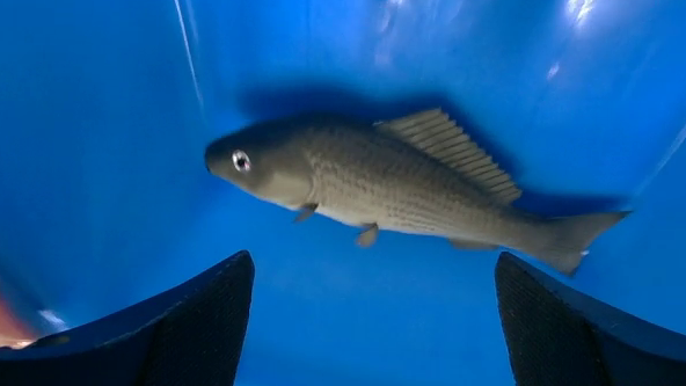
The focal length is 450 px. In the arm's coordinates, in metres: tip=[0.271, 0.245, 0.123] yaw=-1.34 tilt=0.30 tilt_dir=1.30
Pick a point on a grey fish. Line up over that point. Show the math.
Grey fish: at (409, 174)
Spot straight below the gripper: (416, 123)
Error right in the image ~ 0.000 m
Error up in the image ~ -0.023 m
Image right, in the arm's axes = (cos(yaw), sin(yaw)) = (cos(-1.34), sin(-1.34)) = (0.229, -0.973)
Image up, in the arm's axes = (-sin(yaw), cos(yaw)) = (0.973, 0.229)
Move = error right * image right + error up * image up = 0.000 * (0.229, -0.973) + (-0.023) * (0.973, 0.229) = (-0.022, -0.005) m
Target = tip + move = (0.271, 0.245) + (-0.022, -0.005) = (0.249, 0.240) m
Length of the move = sqrt((-0.022)**2 + (-0.005)**2) = 0.023 m
Already lined up (within 0.02 m)? 0.023 >= 0.02, so no
